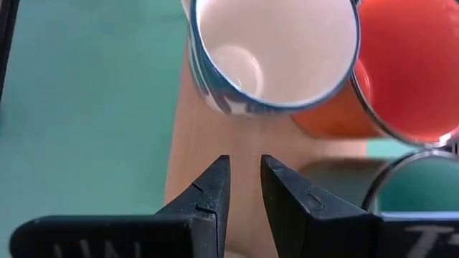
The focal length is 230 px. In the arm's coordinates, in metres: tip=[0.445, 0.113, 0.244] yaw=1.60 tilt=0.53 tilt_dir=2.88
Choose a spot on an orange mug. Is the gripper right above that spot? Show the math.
Orange mug: pixel (400, 104)
Spot straight below the gripper: (208, 164)
Gap right in the picture ~ 0.148 m
Gap up in the picture ~ 0.052 m
Picture right, in the arm's axes = (cos(yaw), sin(yaw)) = (cos(1.60), sin(1.60)) = (-0.029, 1.000)
Picture up, in the arm's axes = (-sin(yaw), cos(yaw)) = (-1.000, -0.029)
Move = gap right * picture right + gap up * picture up = 0.148 * (-0.029, 1.000) + 0.052 * (-1.000, -0.029) = (-0.056, 0.146) m
New position = tip + move = (0.445, 0.113) + (-0.056, 0.146) = (0.389, 0.259) m
Length of the move = sqrt((-0.056)**2 + 0.146**2) = 0.156 m
Lined up (within 0.02 m)? 0.156 >= 0.02, so no
